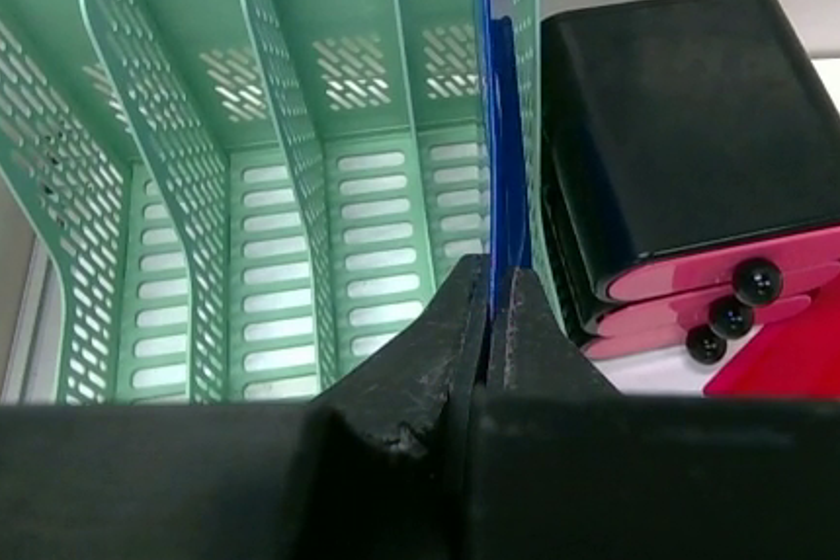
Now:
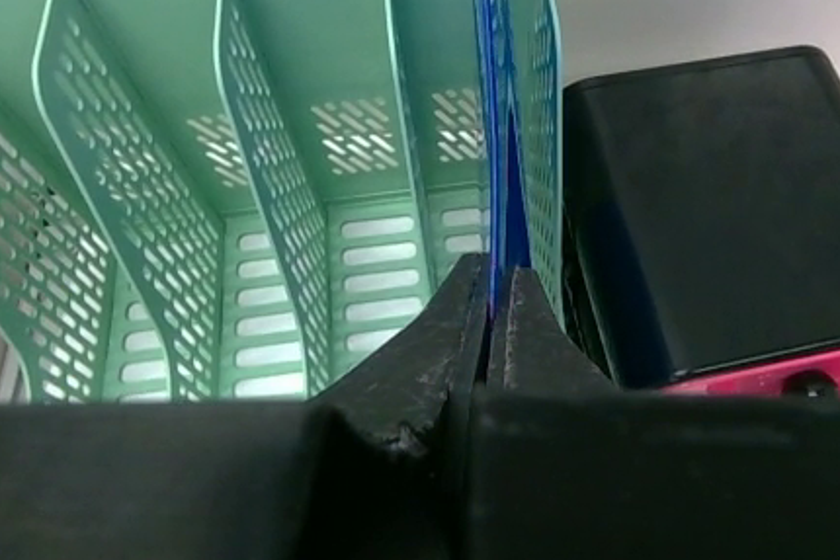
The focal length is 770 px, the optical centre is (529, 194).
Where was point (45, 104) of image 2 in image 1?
[91, 24]
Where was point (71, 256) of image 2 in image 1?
[92, 181]
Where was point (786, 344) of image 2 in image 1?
[735, 232]
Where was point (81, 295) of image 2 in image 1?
[101, 218]
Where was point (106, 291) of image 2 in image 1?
[122, 217]
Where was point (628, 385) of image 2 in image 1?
[599, 271]
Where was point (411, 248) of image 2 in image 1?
[402, 180]
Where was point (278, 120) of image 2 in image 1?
[285, 52]
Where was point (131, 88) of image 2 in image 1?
[153, 20]
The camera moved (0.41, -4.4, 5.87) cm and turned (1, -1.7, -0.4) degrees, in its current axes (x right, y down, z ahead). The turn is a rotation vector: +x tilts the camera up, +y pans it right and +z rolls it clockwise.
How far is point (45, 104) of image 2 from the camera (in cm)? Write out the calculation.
Match in image 1: (91, 24)
Lens distortion: small
Corrected for the turn = (91, 24) rotated by (-1, 1.7, 0.4) degrees = (123, 38)
Disparity in x = 123 - 45 = 78 px
Pixels from centre = 123 - 529 = -406 px
Depth = (focal length * move right - pixels from centre * move ahead) / disparity = (770 * 0.41 - (-406) * 5.87) / 78 = (315.7 - (-2383.22)) / 78 = 2698.92 / 78 = 34.6 cm
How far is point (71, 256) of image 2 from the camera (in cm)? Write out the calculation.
Match in image 1: (92, 181)
Lens distortion: small
Corrected for the turn = (92, 181) rotated by (-1, 1.7, 0.4) degrees = (122, 192)
Disparity in y = 192 - 256 = -64 px
Pixels from centre = 192 - 194 = -2 px
Depth = (focal length * move down - pixels from centre * move ahead) / disparity = (770 * (-4.4) - (-2) * 5.87) / (-64) = (-3388 - (-11.74)) / (-64) = -3376.26 / (-64) = 52.8 cm
